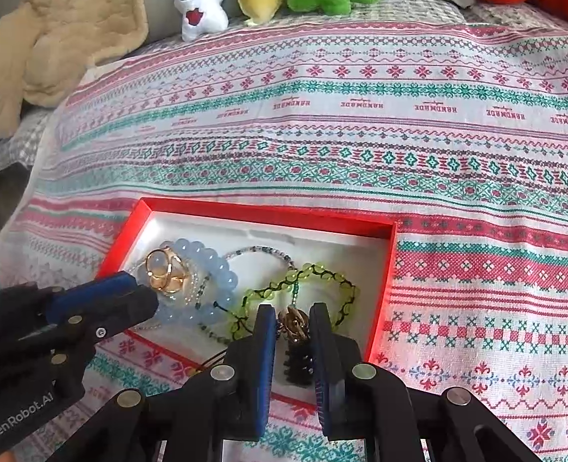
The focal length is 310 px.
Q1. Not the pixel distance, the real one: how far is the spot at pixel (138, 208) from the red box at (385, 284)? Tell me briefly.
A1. 7.0 inches

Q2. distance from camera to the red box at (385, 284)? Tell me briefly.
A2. It's 5.0 inches away.

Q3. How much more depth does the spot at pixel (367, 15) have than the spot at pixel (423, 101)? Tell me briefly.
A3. by 6.0 inches

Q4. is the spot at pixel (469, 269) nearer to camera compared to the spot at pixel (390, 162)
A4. yes

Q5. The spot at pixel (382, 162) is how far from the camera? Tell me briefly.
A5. It's about 9.2 inches away.

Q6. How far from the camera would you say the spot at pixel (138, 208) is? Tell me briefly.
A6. 8.3 inches from the camera.

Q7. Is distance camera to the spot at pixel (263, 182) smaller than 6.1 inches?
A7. no

